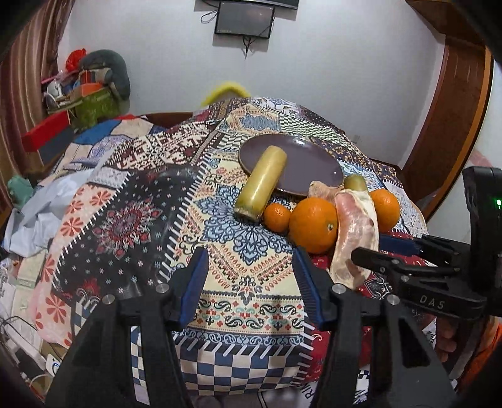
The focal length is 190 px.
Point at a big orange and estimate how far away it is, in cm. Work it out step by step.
Location: (314, 220)
Edge pixels: (311, 253), (315, 197)
Size in the image = sqrt((315 - 311)^2 + (253 - 197)^2) = 56 px
Actual size: about 6.1 cm
Depth = focal length * actual size / size in the image = 190 * 6.1 / 56 = 20.7 cm
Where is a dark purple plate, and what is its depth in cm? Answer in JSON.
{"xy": [309, 163], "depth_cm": 35.2}
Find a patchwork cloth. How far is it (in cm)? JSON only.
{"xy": [251, 337], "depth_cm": 12.9}
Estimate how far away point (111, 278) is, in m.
0.14
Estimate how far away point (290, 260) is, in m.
0.19
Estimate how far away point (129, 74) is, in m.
1.06
